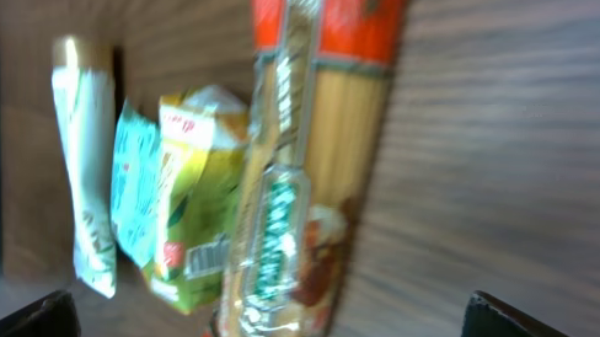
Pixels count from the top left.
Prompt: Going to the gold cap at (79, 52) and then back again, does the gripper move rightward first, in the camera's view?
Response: No

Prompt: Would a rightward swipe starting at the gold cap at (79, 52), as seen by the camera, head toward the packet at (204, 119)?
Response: Yes

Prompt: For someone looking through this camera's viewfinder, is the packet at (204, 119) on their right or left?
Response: Left

